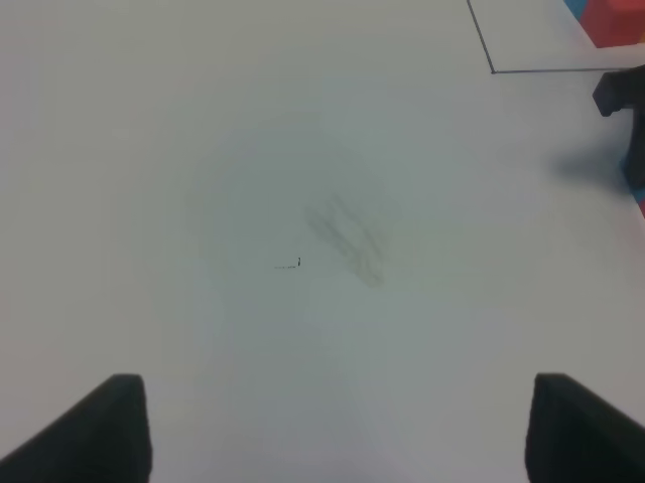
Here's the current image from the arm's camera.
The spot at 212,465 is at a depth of 12.9 in.
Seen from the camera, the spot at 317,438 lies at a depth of 13.2 in.
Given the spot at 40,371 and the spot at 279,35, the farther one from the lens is the spot at 279,35.
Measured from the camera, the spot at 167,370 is 14.0 in away.
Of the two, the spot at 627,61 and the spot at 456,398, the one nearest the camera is the spot at 456,398.
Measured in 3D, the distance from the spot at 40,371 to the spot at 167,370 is 2.8 in.
